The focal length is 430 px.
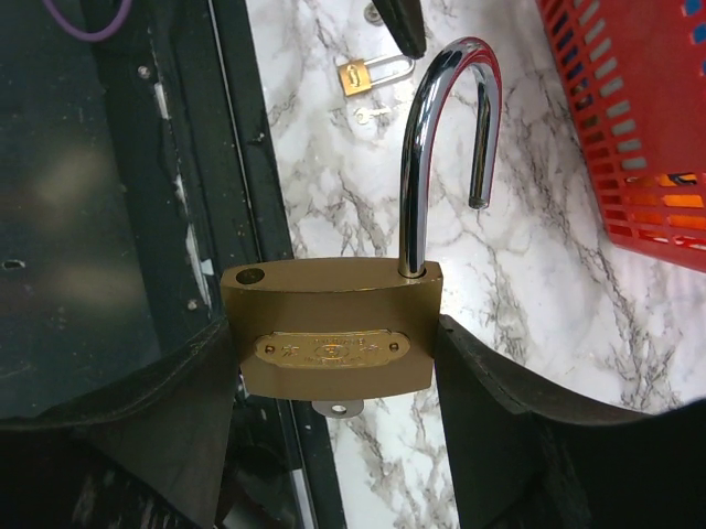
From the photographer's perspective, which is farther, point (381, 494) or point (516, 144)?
point (381, 494)

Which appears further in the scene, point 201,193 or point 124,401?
point 201,193

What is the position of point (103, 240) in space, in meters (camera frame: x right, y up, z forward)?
(-0.263, 0.027, 0.447)

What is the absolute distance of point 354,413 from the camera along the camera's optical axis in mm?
162

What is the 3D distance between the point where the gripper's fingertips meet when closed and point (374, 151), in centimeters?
31.4

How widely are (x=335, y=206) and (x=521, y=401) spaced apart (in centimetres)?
37.5

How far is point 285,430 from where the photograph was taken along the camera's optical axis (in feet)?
1.503

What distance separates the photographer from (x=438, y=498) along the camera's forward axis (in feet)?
1.493

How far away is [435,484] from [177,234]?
1.231ft

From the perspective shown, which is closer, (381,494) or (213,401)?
(213,401)

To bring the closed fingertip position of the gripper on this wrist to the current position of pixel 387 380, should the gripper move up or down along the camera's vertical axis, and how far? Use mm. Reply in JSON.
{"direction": "down", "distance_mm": 19}

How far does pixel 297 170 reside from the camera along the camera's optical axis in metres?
0.436

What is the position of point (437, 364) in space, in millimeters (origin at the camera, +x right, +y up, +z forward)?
(26, -31, 137)

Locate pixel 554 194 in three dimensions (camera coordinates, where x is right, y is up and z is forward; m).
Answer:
(0.197, 0.072, 0.428)

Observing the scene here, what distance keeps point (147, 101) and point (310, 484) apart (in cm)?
43.3

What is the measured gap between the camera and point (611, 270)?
0.431 meters

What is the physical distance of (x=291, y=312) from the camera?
0.421 ft

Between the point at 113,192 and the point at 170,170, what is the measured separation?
0.214ft

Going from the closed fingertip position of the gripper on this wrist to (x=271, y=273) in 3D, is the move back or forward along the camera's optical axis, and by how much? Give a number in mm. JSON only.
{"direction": "back", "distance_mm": 18}

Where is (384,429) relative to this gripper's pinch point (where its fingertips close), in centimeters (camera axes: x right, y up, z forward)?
(3.6, -15.0, 30.3)

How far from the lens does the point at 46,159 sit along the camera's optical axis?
444 millimetres

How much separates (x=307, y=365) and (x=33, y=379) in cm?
47.0

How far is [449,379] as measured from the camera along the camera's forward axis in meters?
0.120

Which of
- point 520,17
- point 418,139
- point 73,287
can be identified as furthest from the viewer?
point 73,287

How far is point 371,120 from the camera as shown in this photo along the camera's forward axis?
430 millimetres

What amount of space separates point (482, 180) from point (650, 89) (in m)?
0.220

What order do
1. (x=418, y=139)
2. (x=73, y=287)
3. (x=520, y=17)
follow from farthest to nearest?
1. (x=73, y=287)
2. (x=520, y=17)
3. (x=418, y=139)
